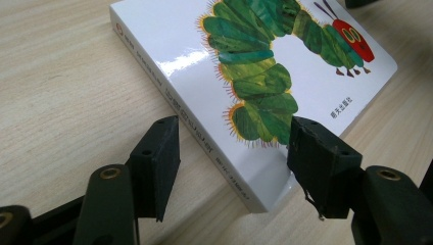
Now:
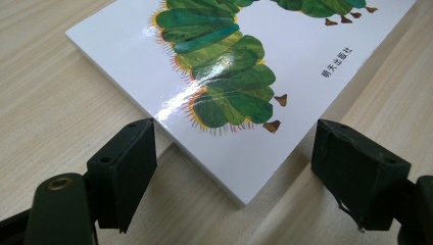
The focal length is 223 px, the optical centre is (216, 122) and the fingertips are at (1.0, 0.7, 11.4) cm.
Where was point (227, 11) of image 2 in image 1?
[264, 36]
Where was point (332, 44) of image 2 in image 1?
[339, 91]
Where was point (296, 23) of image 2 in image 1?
[316, 66]
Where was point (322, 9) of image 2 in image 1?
[334, 59]
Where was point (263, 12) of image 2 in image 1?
[293, 47]
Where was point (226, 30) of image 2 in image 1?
[263, 53]
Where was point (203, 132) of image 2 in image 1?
[238, 142]
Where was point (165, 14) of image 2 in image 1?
[212, 20]
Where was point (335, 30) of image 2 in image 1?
[342, 80]
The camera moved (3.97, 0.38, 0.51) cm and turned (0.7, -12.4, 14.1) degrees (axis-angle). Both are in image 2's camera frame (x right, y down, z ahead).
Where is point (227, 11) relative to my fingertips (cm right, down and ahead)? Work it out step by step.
Same point in image 1: (264, 36)
Lens distortion: small
Corrected for the turn = (264, 36) rotated by (-0.7, 12.4, -14.1) degrees = (293, 18)
Parallax in x = 293 - 227 = 66 px
Pixels from centre = 293 - 216 = 77 px
Depth = (focal length * move right - pixels from centre * move ahead) / parallax = (223 * 3.97 - 77 * 0.51) / 66 = (885.31 - 39.27) / 66 = 846.04 / 66 = 12.8 cm
Right of the camera = (x - centre x) * depth / focal length = (227 - 216) * 12.8 / 223 = 0.6 cm
Down from the camera = (y - centre y) * depth / focal length = (11 - 122) * 12.8 / 223 = -6.4 cm
Offset = (right, down, depth) - fingertips = (0.6, -6.4, 12.8) - (1.0, 0.7, 11.4) = (-0.4, -7.1, 1.4) cm
Would the fingertips close on that exact spot? no
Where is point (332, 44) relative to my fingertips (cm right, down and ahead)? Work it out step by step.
Same point in image 1: (339, 91)
Lens distortion: small
Corrected for the turn = (339, 91) rotated by (-0.7, 12.4, -14.1) degrees = (397, 49)
Parallax in x = 397 - 332 = 65 px
Pixels from centre = 397 - 216 = 181 px
Depth = (focal length * move right - pixels from centre * move ahead) / parallax = (223 * 3.97 - 181 * 0.51) / 65 = (885.31 - 92.31) / 65 = 793 / 65 = 12.2 cm
Right of the camera = (x - centre x) * depth / focal length = (332 - 216) * 12.2 / 223 = 6.3 cm
Down from the camera = (y - centre y) * depth / focal length = (44 - 122) * 12.2 / 223 = -4.3 cm
Offset = (right, down, depth) - fingertips = (6.3, -4.3, 12.2) - (1.0, 0.7, 11.4) = (5.3, -5.0, 0.8) cm
Would the fingertips close on that exact spot? no
